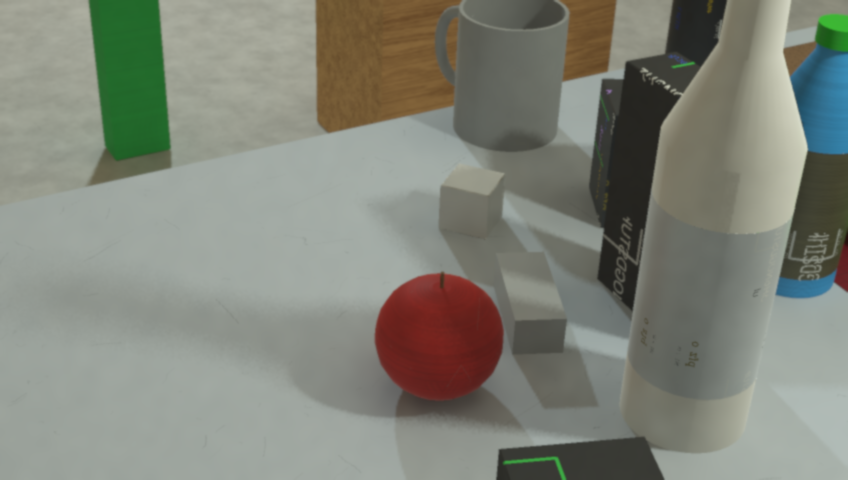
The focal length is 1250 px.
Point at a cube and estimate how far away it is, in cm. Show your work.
Pixel: (471, 201)
Edge pixels: (464, 233), (478, 168)
Apparent span = √((478 - 464)² + (233 - 168)²) = 66 px
Actual span ≈ 5.0 cm
Depth = focal length · actual span / apparent span = 1250 · 5.0 / 66 = 94.7 cm
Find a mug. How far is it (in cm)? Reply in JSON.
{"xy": [506, 71], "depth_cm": 99.7}
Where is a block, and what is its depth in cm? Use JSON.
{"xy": [529, 303], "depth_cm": 80.2}
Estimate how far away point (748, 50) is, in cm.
61.7
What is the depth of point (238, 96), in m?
2.49
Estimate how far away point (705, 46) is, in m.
1.10
